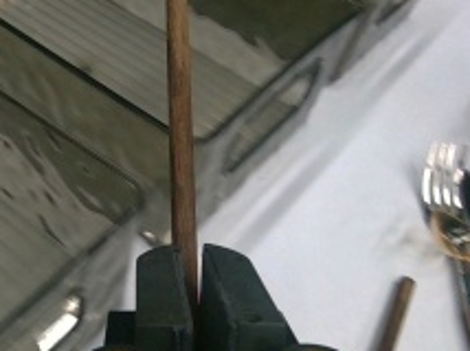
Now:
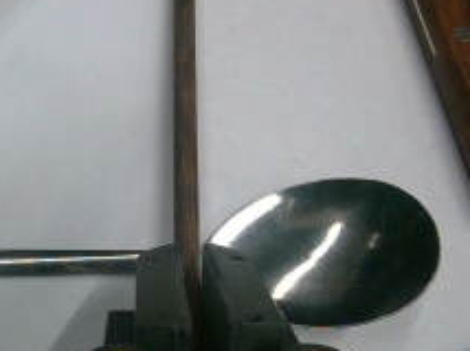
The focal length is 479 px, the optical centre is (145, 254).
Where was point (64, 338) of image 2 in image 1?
out of view
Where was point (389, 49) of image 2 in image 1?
out of view
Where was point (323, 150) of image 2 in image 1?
out of view
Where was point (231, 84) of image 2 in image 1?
out of view
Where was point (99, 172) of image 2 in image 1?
out of view
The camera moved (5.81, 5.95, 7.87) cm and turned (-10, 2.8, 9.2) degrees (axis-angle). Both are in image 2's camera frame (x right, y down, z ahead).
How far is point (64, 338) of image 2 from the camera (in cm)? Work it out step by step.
In image 1: out of view, so can't triangulate
Depth ≈ 10.9 cm
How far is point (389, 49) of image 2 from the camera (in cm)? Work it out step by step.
In image 1: out of view, so can't triangulate
Depth ≈ 15.5 cm
